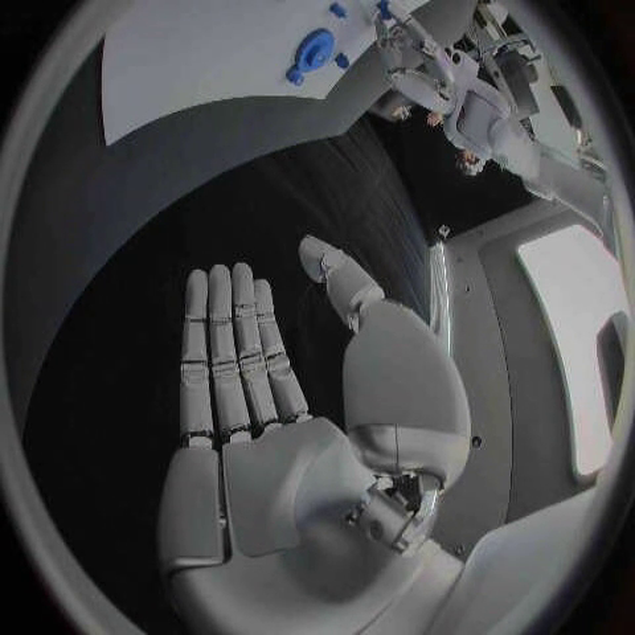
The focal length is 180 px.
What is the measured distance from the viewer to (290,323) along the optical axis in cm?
66.4

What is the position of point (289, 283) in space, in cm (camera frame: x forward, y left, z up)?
(70.1, 9.1, 10.5)

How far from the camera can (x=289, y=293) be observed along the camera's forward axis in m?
0.69

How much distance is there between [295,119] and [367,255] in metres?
1.09

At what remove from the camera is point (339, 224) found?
42.74 inches

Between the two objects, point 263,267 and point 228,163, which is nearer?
point 228,163

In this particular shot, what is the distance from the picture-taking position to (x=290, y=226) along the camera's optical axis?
0.77m

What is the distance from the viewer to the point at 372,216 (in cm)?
152.3

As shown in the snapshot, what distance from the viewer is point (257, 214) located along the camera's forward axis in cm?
65.2

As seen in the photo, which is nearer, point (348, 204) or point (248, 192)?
point (248, 192)

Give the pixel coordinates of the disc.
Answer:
(312, 52)

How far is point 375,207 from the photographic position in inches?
64.03

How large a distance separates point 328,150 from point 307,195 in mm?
634

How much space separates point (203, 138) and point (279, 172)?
2.443 ft

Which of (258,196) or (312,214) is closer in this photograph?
(258,196)

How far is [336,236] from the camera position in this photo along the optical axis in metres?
1.04

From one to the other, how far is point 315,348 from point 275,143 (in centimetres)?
58.3

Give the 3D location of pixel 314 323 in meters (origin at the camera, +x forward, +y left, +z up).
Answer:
(0.750, -0.009, -0.022)
